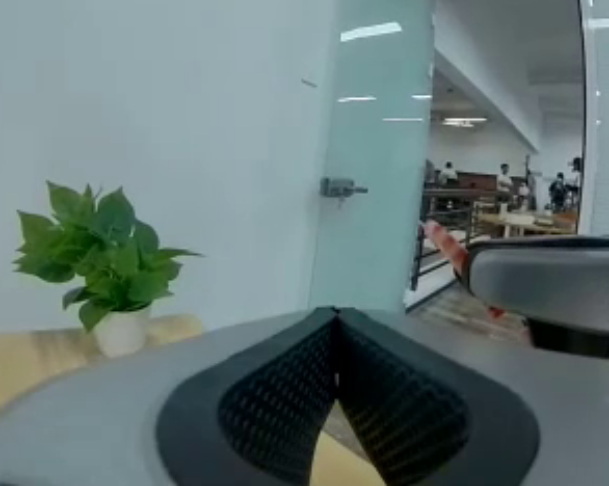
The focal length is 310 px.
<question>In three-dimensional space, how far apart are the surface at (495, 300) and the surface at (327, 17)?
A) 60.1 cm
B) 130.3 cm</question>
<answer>B</answer>
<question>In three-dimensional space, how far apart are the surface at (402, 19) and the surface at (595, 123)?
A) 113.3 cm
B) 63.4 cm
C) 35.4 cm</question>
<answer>A</answer>
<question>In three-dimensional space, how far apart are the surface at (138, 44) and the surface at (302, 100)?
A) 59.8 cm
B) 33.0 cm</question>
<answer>A</answer>
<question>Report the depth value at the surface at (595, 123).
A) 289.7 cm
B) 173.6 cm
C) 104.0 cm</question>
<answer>C</answer>
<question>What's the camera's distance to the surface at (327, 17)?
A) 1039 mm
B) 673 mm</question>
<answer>A</answer>
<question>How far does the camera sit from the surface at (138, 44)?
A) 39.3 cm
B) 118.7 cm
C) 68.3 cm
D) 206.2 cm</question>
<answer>C</answer>
